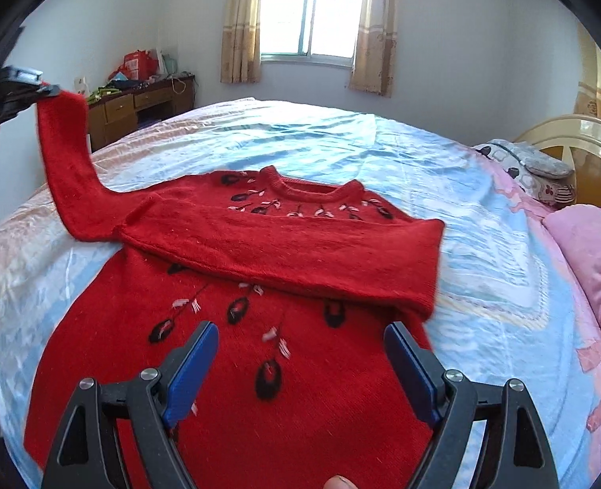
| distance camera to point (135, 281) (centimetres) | 19.8 |
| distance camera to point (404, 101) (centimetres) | 158.4 |
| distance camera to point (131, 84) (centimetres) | 122.2 |
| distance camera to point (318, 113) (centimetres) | 96.0 |
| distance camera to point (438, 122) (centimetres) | 157.2 |
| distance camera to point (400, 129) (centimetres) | 93.8 |
